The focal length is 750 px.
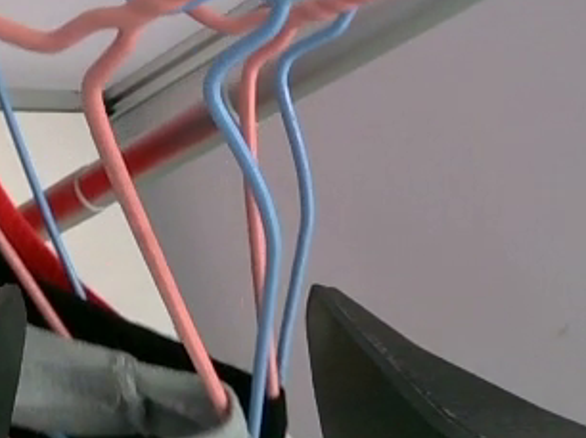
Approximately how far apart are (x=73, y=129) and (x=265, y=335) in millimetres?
589

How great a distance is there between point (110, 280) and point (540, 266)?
1.257 ft

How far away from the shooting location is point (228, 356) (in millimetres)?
806

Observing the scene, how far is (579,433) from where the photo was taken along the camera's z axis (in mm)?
86

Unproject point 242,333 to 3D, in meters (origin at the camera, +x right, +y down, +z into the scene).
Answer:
(-0.056, 0.121, 0.798)

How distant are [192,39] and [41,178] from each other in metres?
0.22

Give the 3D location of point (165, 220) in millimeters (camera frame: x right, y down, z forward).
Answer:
(-144, 2, 833)

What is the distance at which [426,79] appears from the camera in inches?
27.30

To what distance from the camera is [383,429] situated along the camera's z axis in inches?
3.93

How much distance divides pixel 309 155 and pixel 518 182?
193 mm

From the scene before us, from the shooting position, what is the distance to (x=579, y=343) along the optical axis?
0.65 meters

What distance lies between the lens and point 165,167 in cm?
32.4

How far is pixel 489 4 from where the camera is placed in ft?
2.18

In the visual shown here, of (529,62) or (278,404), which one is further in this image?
(529,62)

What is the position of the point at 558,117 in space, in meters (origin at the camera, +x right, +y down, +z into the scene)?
(0.210, -0.082, 0.647)

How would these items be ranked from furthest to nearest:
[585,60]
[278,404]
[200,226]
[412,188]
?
[200,226] → [412,188] → [585,60] → [278,404]

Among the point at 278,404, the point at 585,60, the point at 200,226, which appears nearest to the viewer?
the point at 278,404

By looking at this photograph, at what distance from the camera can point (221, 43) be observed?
763mm

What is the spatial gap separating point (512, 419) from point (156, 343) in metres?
0.18

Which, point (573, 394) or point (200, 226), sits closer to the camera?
point (573, 394)

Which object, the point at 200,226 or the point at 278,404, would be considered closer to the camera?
the point at 278,404

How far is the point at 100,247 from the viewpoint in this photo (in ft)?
2.36
